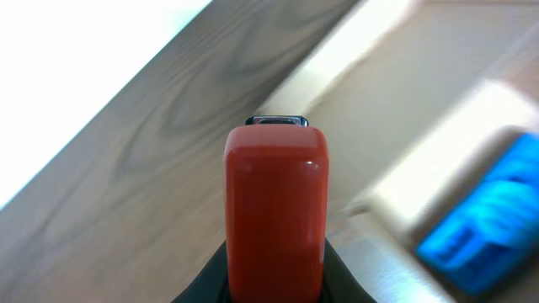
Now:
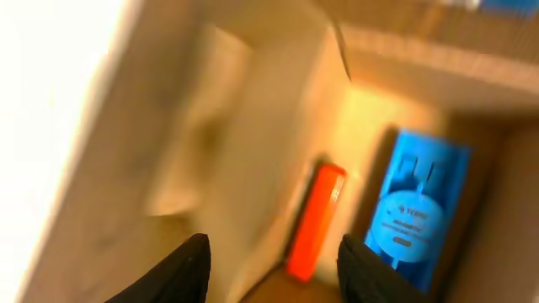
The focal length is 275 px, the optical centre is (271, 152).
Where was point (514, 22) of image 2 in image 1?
out of view
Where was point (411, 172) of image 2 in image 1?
[524, 174]
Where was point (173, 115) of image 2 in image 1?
[301, 42]
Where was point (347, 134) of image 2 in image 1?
[467, 122]
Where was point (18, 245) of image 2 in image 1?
[95, 98]
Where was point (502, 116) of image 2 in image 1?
out of view
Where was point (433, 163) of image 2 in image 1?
out of view
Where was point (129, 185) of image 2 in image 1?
[229, 87]
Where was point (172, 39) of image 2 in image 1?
out of view
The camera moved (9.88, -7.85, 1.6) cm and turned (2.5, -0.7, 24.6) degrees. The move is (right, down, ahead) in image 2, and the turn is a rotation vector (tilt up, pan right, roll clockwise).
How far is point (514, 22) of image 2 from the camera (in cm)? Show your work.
Match in image 1: out of view, so can't triangulate
Depth ≈ 21.4 cm
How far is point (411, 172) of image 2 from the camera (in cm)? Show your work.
Match in image 1: (524, 174)
Lens distortion: small
With the camera's turn undone = (524, 174) rotated by (-2.5, 0.7, -24.6) degrees = (518, 77)
Disparity in x = 518 - 411 = 107 px
Pixels from centre = 518 - 271 = 247 px
Depth = (focal length × move right - pixels from centre × move ahead) / disparity = (275 × 9.88 - 247 × 1.6) / 107 = (2717 - 395.2) / 107 = 2321.8 / 107 = 21.7 cm
